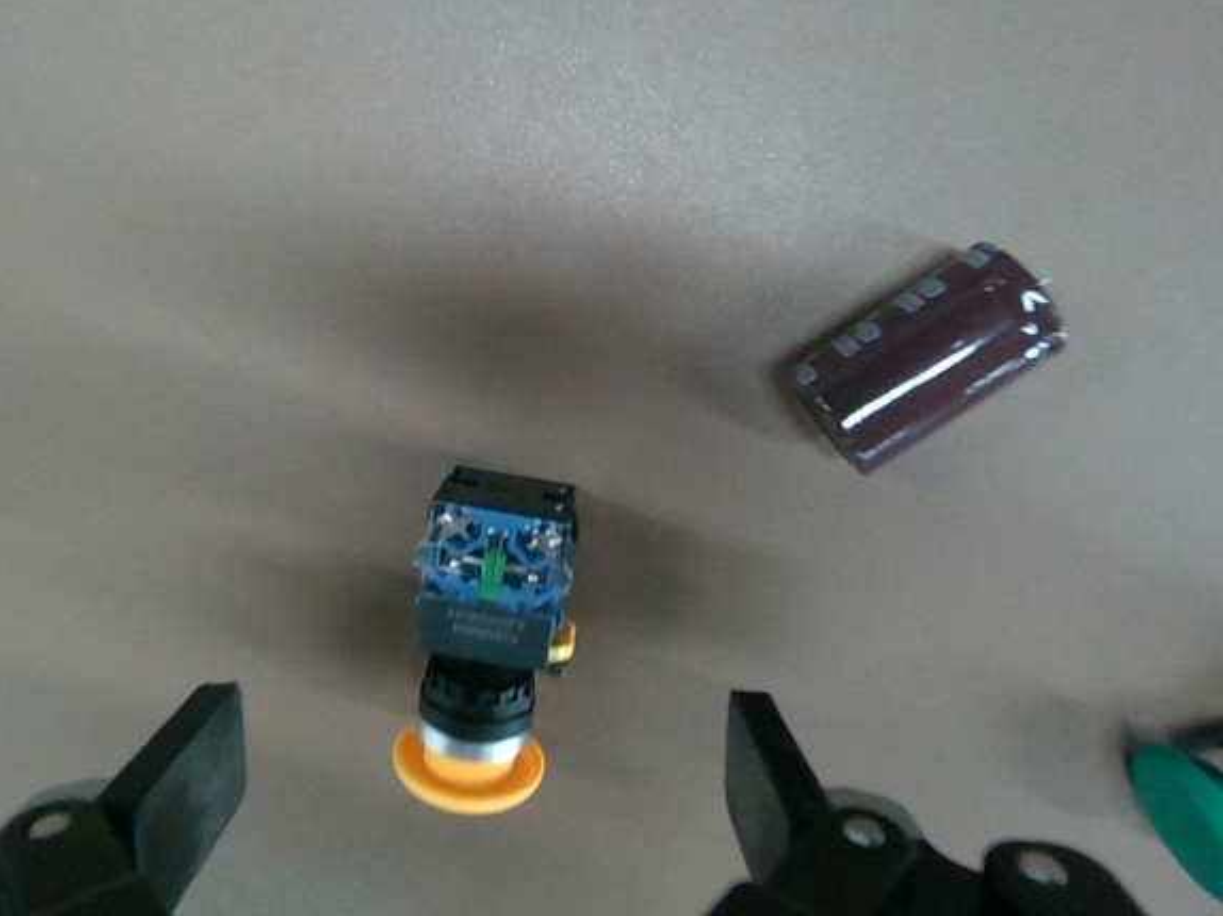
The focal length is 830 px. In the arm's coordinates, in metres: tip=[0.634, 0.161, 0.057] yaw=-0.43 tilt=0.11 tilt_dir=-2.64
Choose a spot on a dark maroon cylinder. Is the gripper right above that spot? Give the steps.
Dark maroon cylinder: at (930, 358)
Spot straight below the gripper: (507, 637)
Offset right in the picture ≈ 0.092 m
Offset up in the picture ≈ 0.065 m
Picture right, in the arm's axes = (cos(yaw), sin(yaw)) = (cos(-0.43), sin(-0.43)) = (0.909, -0.417)
Picture up, in the arm's axes = (-sin(yaw), cos(yaw)) = (0.417, 0.909)
Move = offset right * picture right + offset up * picture up = 0.092 * (0.909, -0.417) + 0.065 * (0.417, 0.909) = (0.111, 0.021) m
Target = tip + move = (0.634, 0.161) + (0.111, 0.021) = (0.745, 0.182) m
Length of the move = sqrt(0.111^2 + 0.021^2) = 0.113 m
Lined up (within 0.02 m)? 0.113 >= 0.02, so no
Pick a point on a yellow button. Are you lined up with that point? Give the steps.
Yellow button: at (484, 665)
Spot straight below the gripper: (507, 637)
Offset right in the picture ≈ -0.006 m
Offset up in the picture ≈ -0.009 m
Picture right, in the arm's axes = (cos(yaw), sin(yaw)) = (cos(-0.43), sin(-0.43)) = (0.909, -0.417)
Picture up, in the arm's axes = (-sin(yaw), cos(yaw)) = (0.417, 0.909)
Move = offset right * picture right + offset up * picture up = -0.006 * (0.909, -0.417) + (-0.009) * (0.417, 0.909) = (-0.009, -0.006) m
Target = tip + move = (0.634, 0.161) + (-0.009, -0.006) = (0.625, 0.155) m
Length of the move = sqrt((-0.009)^2 + (-0.006)^2) = 0.011 m
Lined up (within 0.02 m)? 0.011 < 0.02, so yes
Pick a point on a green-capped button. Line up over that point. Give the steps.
Green-capped button: at (1179, 793)
Spot straight below the gripper: (507, 637)
Offset right in the picture ≈ 0.167 m
Offset up in the picture ≈ -0.047 m
Picture right, in the arm's axes = (cos(yaw), sin(yaw)) = (cos(-0.43), sin(-0.43)) = (0.909, -0.417)
Picture up, in the arm's axes = (-sin(yaw), cos(yaw)) = (0.417, 0.909)
Move = offset right * picture right + offset up * picture up = 0.167 * (0.909, -0.417) + (-0.047) * (0.417, 0.909) = (0.132, -0.112) m
Target = tip + move = (0.634, 0.161) + (0.132, -0.112) = (0.766, 0.049) m
Length of the move = sqrt(0.132^2 + (-0.112)^2) = 0.173 m
Lined up already (within 0.02 m)? 0.173 >= 0.02, so no
